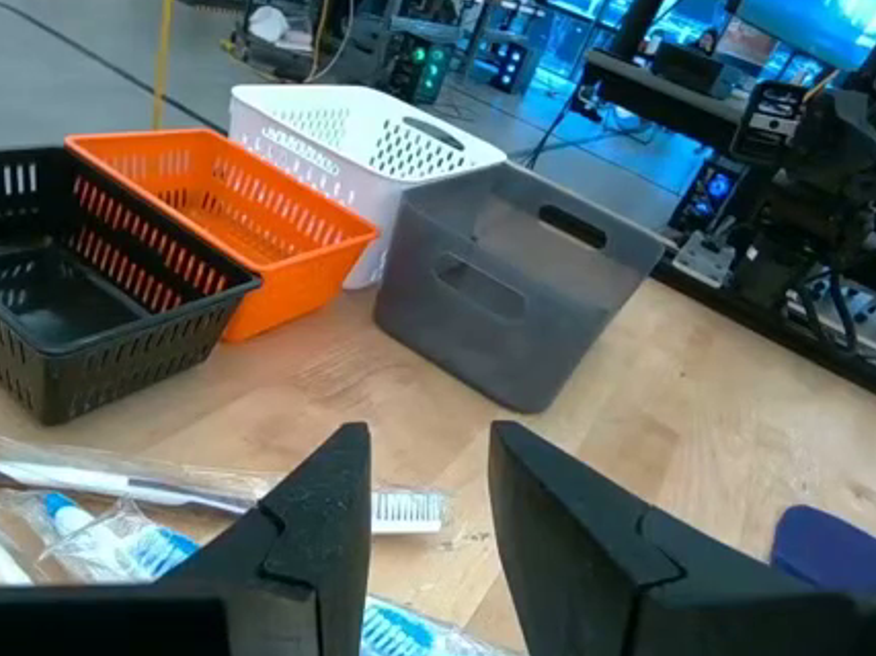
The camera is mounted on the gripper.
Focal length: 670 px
Increasing the gripper's distance from the grey bin located at (530, 240) requires a lateral move to the left.
Horizontal move in the image needed to bring the grey bin located at (530, 240) to the orange basket located at (284, 230): left.
